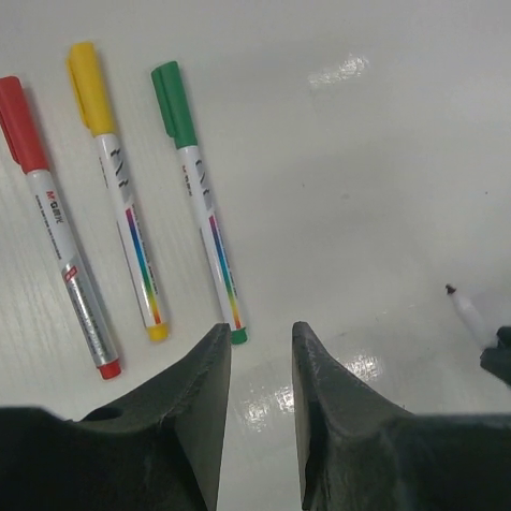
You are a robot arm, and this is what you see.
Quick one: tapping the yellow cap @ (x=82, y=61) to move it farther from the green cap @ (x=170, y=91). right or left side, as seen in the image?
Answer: right
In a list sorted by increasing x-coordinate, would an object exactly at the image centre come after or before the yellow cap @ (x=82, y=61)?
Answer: after
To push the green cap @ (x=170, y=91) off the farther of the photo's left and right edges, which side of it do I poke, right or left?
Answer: left
